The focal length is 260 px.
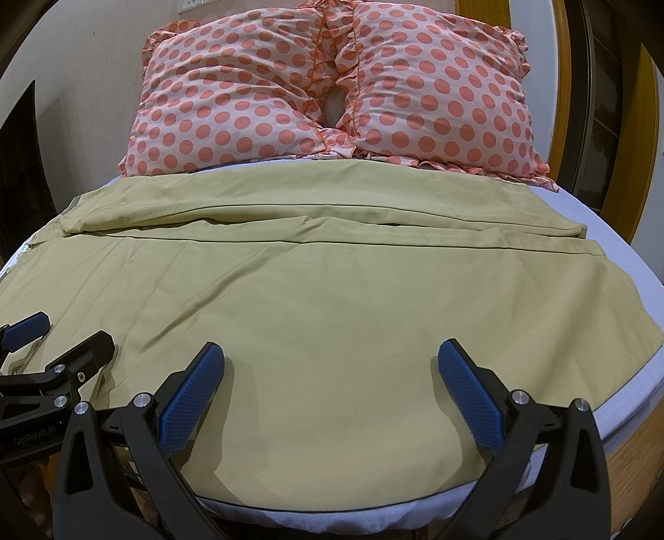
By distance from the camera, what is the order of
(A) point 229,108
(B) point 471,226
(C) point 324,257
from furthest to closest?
(A) point 229,108
(B) point 471,226
(C) point 324,257

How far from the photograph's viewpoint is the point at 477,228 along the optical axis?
23.1cm

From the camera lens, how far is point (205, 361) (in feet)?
0.30

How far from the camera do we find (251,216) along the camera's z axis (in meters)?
0.22

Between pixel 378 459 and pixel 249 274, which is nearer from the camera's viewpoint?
pixel 378 459

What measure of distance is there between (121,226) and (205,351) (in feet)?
0.75

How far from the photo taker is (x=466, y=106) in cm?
37.8

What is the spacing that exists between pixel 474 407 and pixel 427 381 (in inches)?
1.39

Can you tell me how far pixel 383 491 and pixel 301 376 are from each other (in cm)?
6.3

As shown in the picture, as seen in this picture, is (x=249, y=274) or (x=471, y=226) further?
(x=471, y=226)

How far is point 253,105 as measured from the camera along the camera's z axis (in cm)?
42.4

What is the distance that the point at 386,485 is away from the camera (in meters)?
0.07

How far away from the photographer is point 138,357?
0.10 meters

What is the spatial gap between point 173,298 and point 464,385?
16.1 centimetres

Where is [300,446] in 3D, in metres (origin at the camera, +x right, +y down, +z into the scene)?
(-0.012, 0.069, 0.084)

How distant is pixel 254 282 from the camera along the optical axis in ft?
0.51

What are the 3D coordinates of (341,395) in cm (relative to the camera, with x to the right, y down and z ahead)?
(0.4, 5.4, 10.3)

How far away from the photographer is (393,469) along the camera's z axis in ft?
0.25

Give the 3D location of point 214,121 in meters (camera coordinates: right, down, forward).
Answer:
(-0.228, -0.289, 0.408)

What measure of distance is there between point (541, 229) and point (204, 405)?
1.227 feet

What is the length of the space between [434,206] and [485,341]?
0.548 feet

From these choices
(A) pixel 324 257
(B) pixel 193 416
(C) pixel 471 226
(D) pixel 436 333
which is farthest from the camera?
(C) pixel 471 226

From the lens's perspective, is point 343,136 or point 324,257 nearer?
point 324,257
